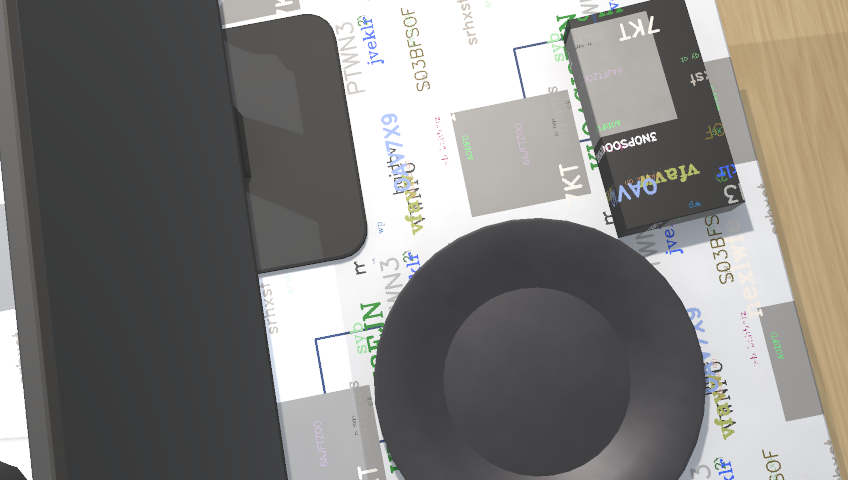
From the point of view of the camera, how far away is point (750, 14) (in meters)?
1.539

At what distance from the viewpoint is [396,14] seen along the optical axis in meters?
0.795

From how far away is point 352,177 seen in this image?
764 mm

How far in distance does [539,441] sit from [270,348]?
0.236 m

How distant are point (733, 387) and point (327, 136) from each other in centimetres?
39.7

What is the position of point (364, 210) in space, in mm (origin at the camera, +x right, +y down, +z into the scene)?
(-50, -25, 761)

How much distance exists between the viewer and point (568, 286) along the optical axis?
0.746 m

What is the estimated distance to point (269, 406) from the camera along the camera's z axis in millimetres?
634

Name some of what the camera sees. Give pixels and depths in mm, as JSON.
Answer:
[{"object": "plate", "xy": [539, 361], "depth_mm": 739}, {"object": "monitor", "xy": [163, 225], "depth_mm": 464}]

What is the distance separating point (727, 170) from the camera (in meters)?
0.719

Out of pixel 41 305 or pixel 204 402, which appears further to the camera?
pixel 204 402

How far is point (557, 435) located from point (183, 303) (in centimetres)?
36.8

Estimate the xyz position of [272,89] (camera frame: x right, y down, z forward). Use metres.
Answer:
(-0.131, -0.131, 0.779)

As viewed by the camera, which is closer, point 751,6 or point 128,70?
point 128,70

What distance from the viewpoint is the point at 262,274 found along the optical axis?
76.5 centimetres

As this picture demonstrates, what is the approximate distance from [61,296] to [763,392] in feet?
1.913

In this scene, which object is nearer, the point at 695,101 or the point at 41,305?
the point at 41,305

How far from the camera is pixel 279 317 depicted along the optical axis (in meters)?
0.758
